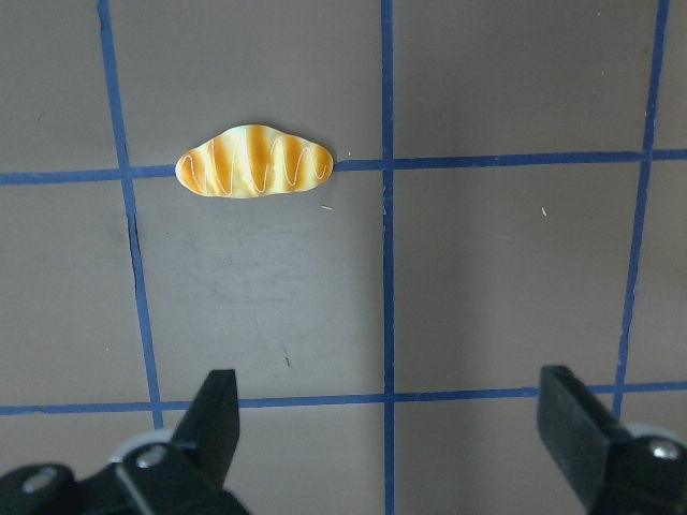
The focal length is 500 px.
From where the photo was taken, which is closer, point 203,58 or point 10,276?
point 203,58

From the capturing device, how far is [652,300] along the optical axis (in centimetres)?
50.4

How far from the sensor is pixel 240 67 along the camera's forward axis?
0.442 m

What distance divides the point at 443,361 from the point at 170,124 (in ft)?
1.146

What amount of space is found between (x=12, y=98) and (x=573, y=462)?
516 mm

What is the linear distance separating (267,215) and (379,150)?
0.121 meters

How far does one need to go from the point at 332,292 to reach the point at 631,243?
0.296 metres

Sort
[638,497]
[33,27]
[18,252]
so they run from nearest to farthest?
[638,497], [33,27], [18,252]

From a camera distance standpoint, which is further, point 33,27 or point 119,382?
point 119,382

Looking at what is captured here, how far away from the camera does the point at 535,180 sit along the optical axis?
47.2 cm

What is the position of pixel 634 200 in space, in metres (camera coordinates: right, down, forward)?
(0.269, -0.053, 0.478)

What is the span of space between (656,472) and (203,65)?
0.447 metres

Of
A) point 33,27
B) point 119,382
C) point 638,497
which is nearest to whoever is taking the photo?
point 638,497

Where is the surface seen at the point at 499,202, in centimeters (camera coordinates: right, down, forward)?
(14.0, -5.1, 47.7)

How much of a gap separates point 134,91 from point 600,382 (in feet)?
1.766

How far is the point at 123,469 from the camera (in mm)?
94

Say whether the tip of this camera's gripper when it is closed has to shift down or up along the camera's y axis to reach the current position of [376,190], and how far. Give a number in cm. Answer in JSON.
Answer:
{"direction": "up", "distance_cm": 10.0}

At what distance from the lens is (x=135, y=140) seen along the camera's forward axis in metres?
0.455

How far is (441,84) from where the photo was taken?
449 mm

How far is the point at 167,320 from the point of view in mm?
499

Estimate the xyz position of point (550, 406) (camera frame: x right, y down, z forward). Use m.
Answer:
(0.054, 0.041, 0.137)

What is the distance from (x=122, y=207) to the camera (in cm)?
47.0

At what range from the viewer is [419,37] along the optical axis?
17.29 inches

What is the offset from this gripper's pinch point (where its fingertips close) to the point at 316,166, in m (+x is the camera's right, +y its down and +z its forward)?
(-0.043, -0.116, 0.280)

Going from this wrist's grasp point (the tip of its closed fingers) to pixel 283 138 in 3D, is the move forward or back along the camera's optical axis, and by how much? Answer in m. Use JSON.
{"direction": "forward", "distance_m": 0.274}

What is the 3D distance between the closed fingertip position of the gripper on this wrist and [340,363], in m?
0.363
